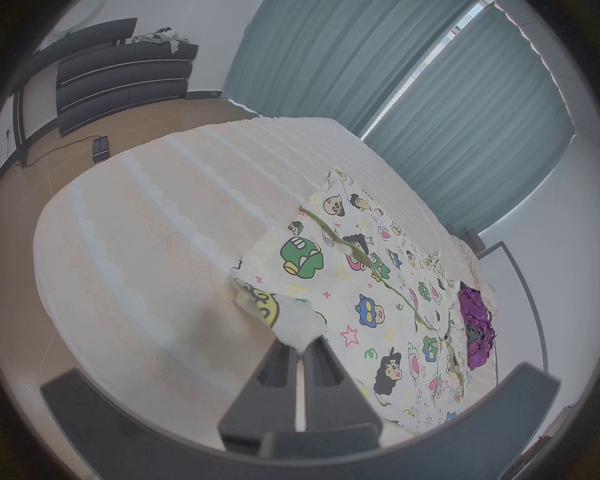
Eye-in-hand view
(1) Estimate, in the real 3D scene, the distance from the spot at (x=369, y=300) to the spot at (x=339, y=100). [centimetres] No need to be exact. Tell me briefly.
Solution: Close to 169 cm.
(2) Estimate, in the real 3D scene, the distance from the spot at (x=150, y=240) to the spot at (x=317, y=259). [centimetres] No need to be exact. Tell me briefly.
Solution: Close to 16 cm.
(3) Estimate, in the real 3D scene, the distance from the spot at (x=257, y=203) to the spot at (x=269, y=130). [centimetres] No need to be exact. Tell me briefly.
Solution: Close to 29 cm.
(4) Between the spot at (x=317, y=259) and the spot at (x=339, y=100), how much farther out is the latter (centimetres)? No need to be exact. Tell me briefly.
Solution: by 100 cm
